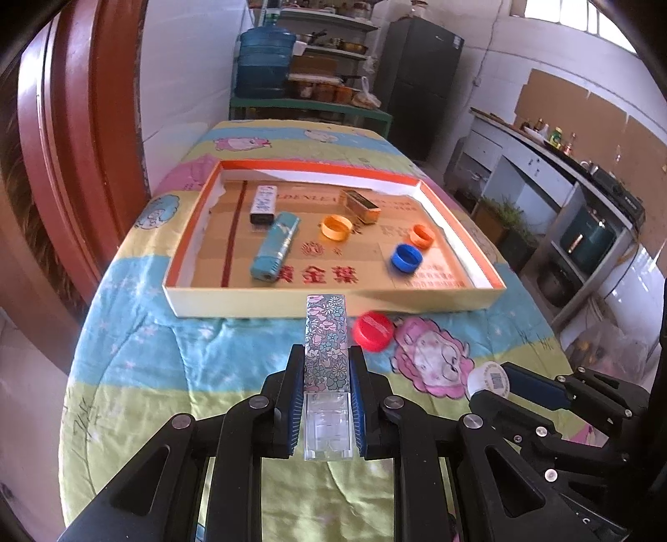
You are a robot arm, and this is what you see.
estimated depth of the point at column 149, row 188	27.4 cm
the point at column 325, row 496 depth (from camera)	11.0 cm
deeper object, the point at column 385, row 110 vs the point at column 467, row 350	The point at column 385, row 110
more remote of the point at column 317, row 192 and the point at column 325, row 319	The point at column 317, row 192
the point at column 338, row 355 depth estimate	11.4 cm
